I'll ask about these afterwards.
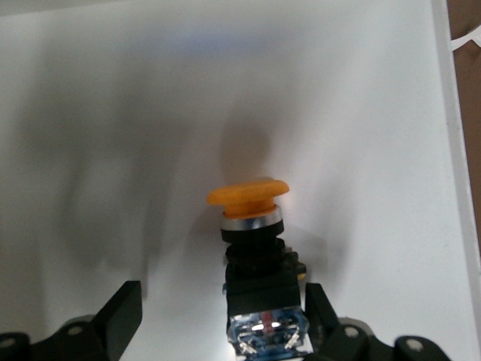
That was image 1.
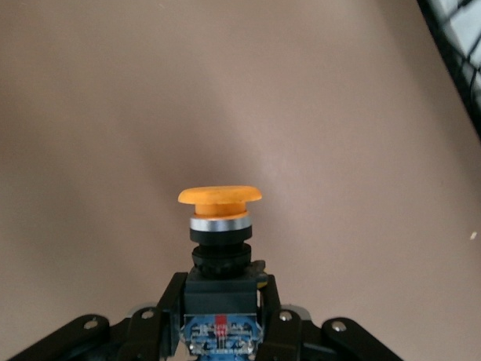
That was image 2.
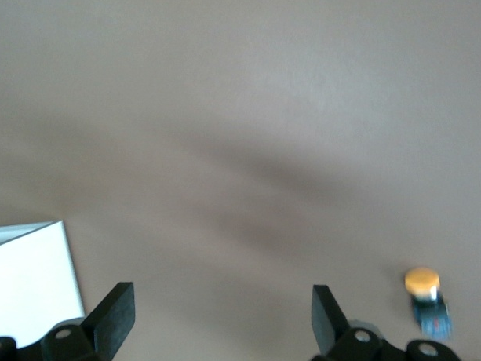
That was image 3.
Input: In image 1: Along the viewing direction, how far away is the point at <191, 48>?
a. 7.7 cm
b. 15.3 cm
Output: b
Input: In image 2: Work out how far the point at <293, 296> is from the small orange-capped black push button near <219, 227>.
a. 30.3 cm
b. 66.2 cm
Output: a
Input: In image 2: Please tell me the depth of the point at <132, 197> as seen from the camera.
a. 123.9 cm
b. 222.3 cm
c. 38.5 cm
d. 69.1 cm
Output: c
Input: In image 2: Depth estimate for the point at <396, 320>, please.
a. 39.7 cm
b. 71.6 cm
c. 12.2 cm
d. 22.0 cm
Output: a
